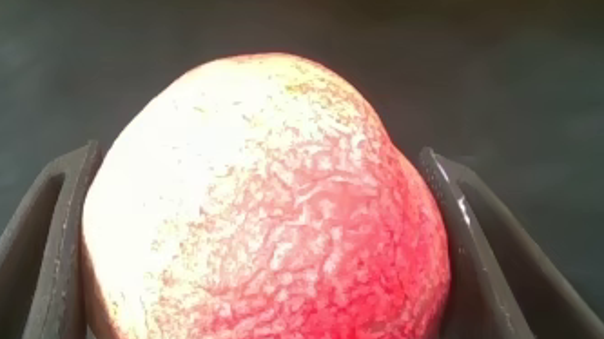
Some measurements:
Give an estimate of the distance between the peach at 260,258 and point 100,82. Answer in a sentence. The estimated distance from point 100,82 to the peach at 260,258 is 0.15m.
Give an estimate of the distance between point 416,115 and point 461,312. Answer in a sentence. The estimated distance from point 461,312 to point 416,115 is 0.12m.
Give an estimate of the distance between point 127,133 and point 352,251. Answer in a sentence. The estimated distance from point 352,251 to point 127,133 is 0.05m.
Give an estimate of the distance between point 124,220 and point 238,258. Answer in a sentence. The estimated distance from point 238,258 to point 124,220 is 0.02m.
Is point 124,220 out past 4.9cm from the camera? yes
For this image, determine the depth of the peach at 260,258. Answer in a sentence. Along the camera's viewing axis, the peach at 260,258 is 0.09m out.
